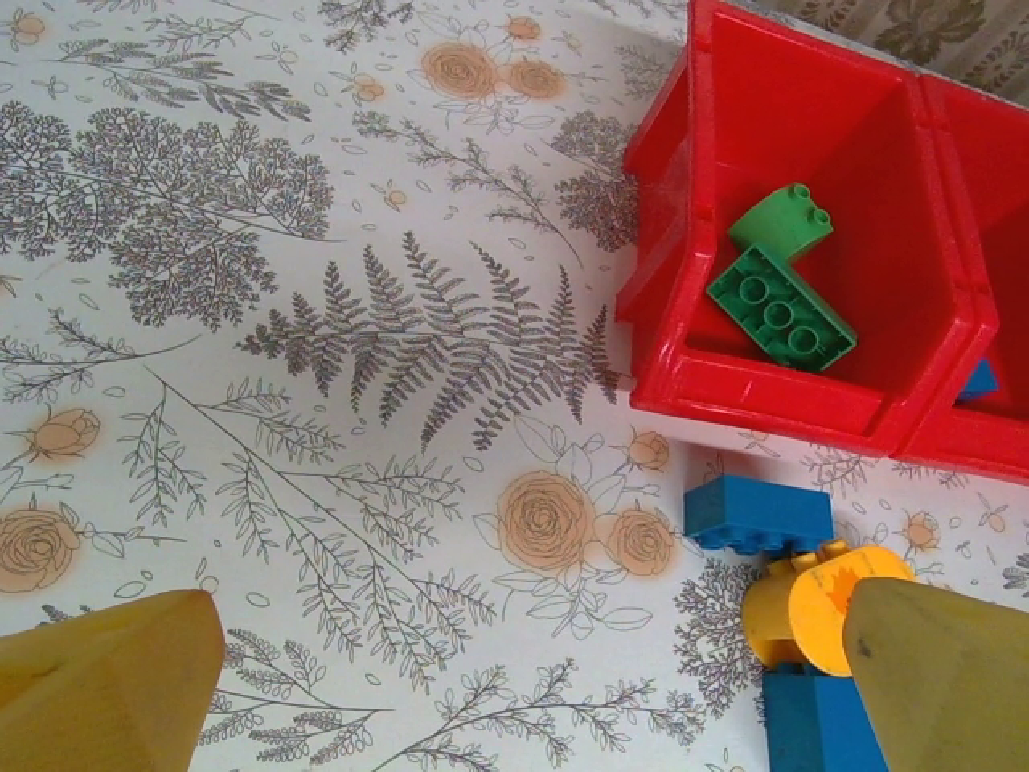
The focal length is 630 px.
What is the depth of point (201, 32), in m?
0.30
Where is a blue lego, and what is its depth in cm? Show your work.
Pixel: (751, 515)
Edges: (684, 507), (832, 528)
Apparent size = √((832 − 684)² + (528 − 507)²) = 149 px
Real size ≈ 5.6 cm
Depth = focal length × real size / apparent size = 630 × 5.6 / 149 = 23.7 cm
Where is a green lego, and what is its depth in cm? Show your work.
Pixel: (759, 290)
Edges: (731, 263), (830, 362)
Apparent size = √((830 − 731)² + (362 − 263)²) = 140 px
Real size ≈ 6.4 cm
Depth = focal length × real size / apparent size = 630 × 6.4 / 140 = 28.8 cm
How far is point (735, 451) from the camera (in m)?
0.28
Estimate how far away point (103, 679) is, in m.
0.07
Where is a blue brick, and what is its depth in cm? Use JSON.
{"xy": [984, 381], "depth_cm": 28.9}
